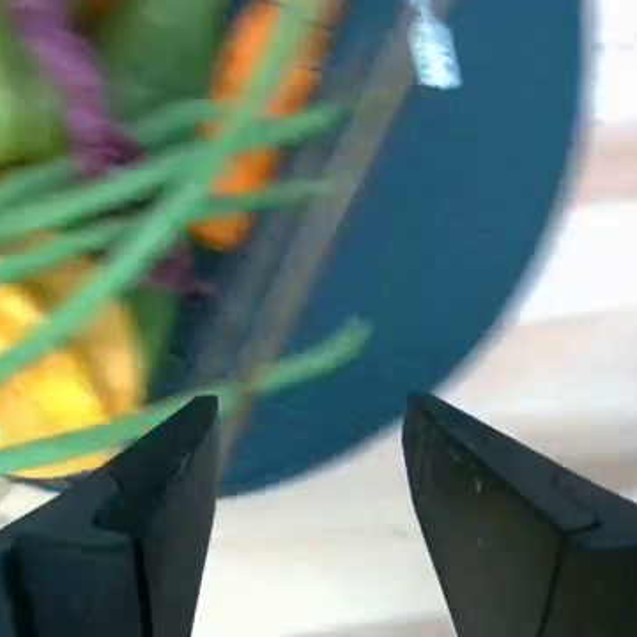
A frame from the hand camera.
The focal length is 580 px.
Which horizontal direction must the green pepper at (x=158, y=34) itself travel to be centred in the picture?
Right.
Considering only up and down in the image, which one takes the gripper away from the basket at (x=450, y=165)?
Down.
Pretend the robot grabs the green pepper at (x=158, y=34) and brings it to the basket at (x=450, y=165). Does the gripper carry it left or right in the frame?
Right.
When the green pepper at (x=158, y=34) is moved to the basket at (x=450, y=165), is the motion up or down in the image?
Down.
